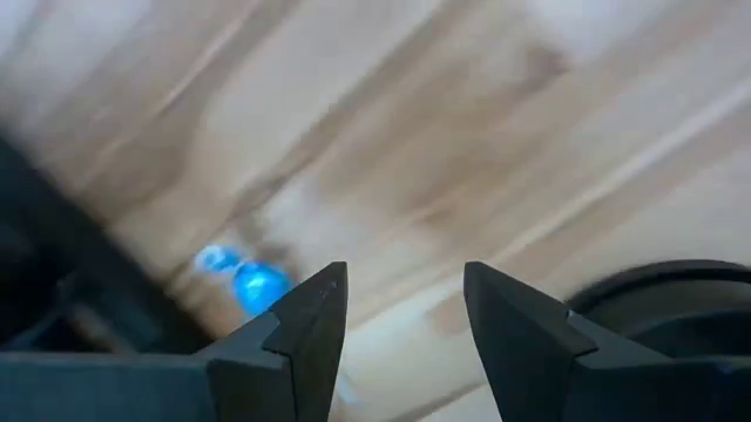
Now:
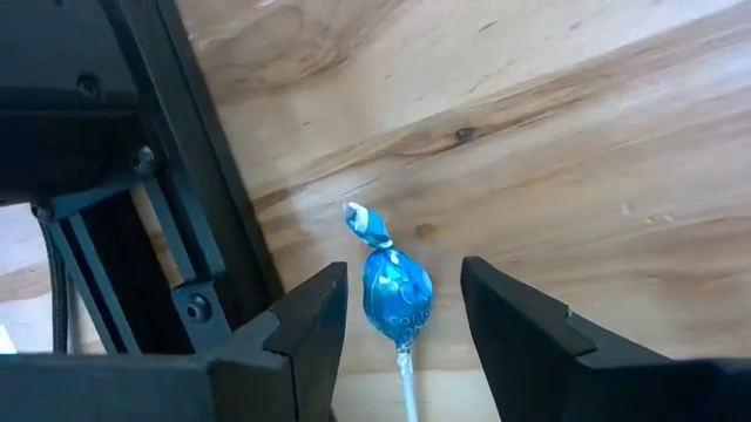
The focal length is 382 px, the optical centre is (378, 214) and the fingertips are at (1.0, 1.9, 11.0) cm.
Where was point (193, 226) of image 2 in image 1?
[125, 319]
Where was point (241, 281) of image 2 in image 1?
[174, 338]
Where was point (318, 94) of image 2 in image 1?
[175, 193]
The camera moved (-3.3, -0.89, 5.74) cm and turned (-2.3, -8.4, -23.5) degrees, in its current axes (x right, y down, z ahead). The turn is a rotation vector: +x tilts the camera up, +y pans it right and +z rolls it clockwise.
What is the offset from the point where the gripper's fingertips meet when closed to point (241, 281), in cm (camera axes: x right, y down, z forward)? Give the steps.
Match in image 1: (174, 338)
Lens distortion: small
Corrected for the turn = (174, 338) rotated by (2.3, 8.4, 23.5) degrees = (215, 240)
Shift in y = 240 − 281 = -41 px
Pixels from centre = 240 − 214 = 26 px
Depth = (focal length × move down − pixels from centre × move ahead) / shift = (382 × (-0.89) − 26 × 5.74) / (-41) = (-339.98 − 149.24) / (-41) = -489.22 / (-41) = 11.9 cm
Right of the camera = (x − centre x) × depth / focal length = (241 − 378) × 11.9 / 382 = -4.3 cm
Down from the camera = (y − centre y) × depth / focal length = (281 − 214) × 11.9 / 382 = 2.1 cm
From the fingertips = (right, down, depth) − fingertips = (-4.3, 2.1, 11.9) − (1.0, 1.9, 11.0) = (-5.3, 0.2, 0.9) cm
Would the fingertips close on that exact spot? no
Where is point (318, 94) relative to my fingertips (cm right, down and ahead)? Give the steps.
Match in image 1: (175, 193)
Lens distortion: small
Corrected for the turn = (175, 193) rotated by (2.3, 8.4, 23.5) degrees = (266, 116)
Shift in x = 266 − 318 = -52 px
Pixels from centre = 266 − 378 = -112 px
Depth = (focal length × move right − pixels from centre × move ahead) / shift = (382 × (-3.3) − (-112) × 5.74) / (-52) = (-1260.6 − (-642.88)) / (-52) = -617.72 / (-52) = 11.9 cm
Right of the camera = (x − centre x) × depth / focal length = (318 − 378) × 11.9 / 382 = -1.9 cm
Down from the camera = (y − centre y) × depth / focal length = (94 − 214) × 11.9 / 382 = -3.7 cm
From the fingertips = (right, down, depth) − fingertips = (-1.9, -3.7, 11.9) − (1.0, 1.9, 11.0) = (-2.9, -5.6, 0.9) cm
Would the fingertips close on that exact spot? no
